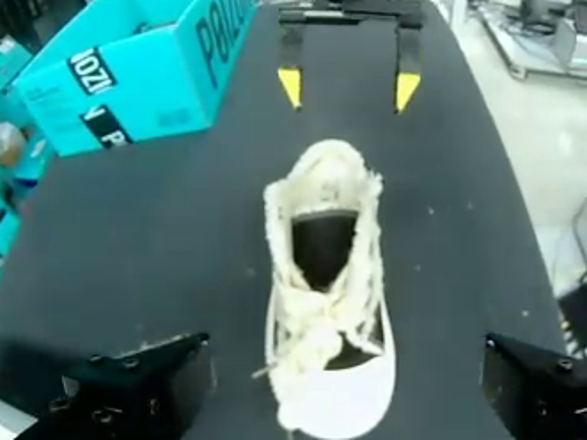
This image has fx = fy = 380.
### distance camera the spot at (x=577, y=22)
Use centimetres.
Around 129.0 centimetres.

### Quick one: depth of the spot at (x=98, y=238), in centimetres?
Its depth is about 40.8 centimetres.

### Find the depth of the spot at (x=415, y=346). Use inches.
Its depth is about 11.3 inches.

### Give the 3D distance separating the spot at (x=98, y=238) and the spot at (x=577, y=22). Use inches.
Straight line: 83.6 inches.

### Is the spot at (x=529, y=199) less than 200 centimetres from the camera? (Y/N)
Y

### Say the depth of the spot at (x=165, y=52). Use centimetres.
The spot at (x=165, y=52) sits about 38.3 centimetres away.

